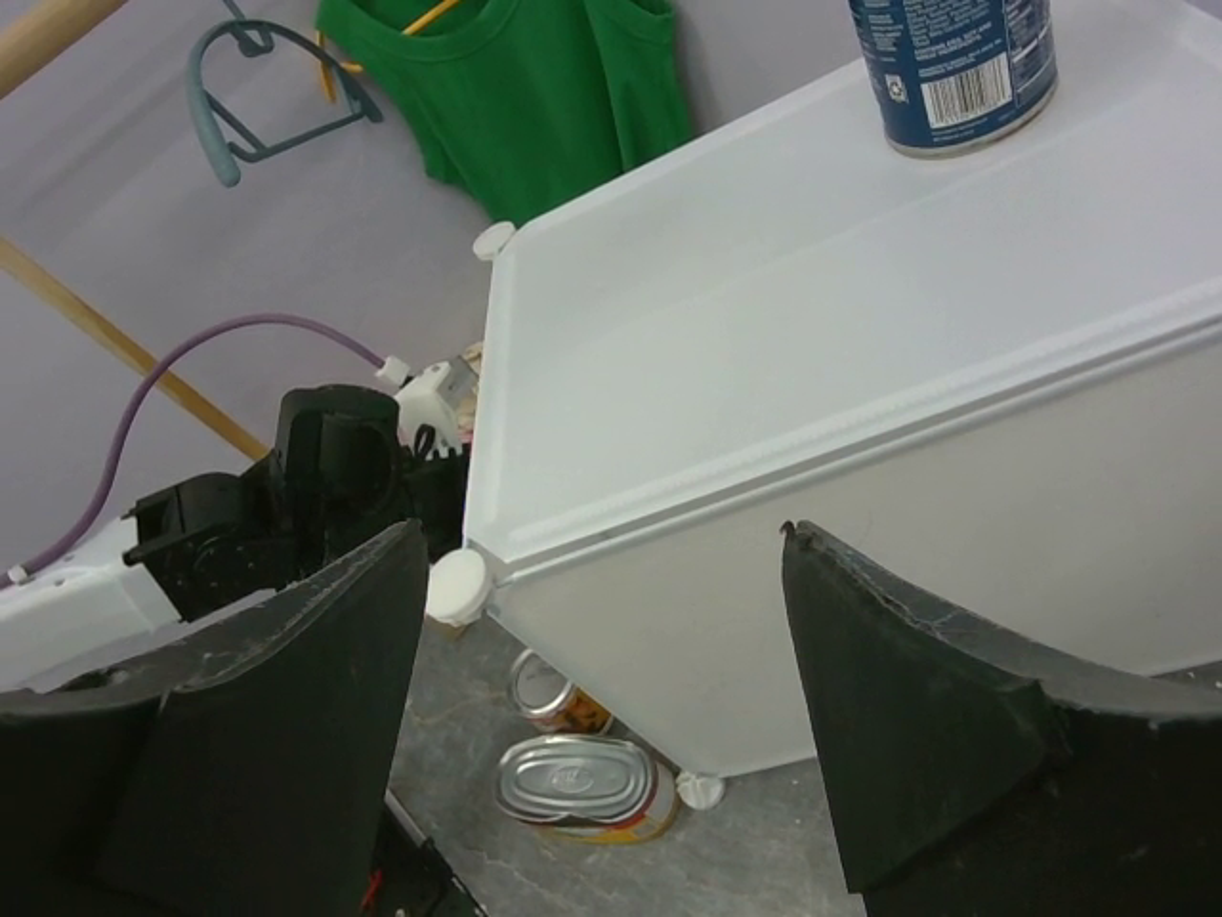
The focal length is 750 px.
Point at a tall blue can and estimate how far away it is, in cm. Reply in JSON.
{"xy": [961, 67], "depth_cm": 34.1}
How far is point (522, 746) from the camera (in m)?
0.592
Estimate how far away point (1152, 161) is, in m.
0.309
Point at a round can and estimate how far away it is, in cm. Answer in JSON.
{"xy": [545, 696], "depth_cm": 58.2}
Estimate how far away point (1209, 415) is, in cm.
28.5
